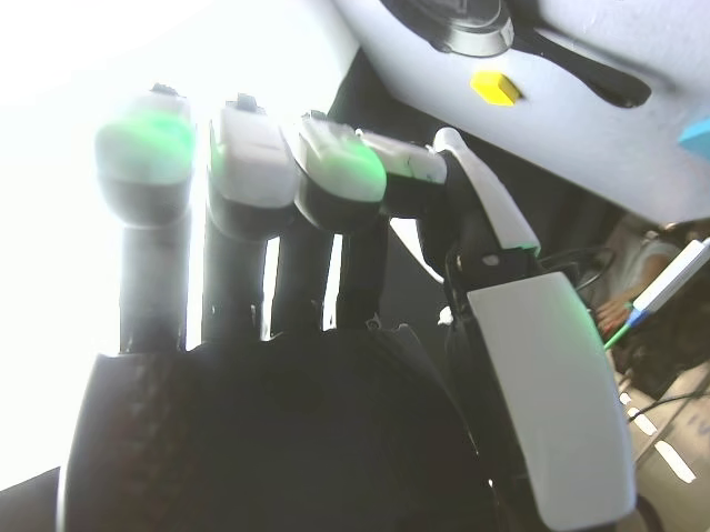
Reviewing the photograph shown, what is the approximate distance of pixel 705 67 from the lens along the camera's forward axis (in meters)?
0.228

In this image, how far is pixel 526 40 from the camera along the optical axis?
0.310m

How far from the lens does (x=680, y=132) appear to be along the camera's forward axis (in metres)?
0.300

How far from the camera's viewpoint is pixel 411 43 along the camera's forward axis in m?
0.467

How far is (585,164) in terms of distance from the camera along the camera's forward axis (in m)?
0.465
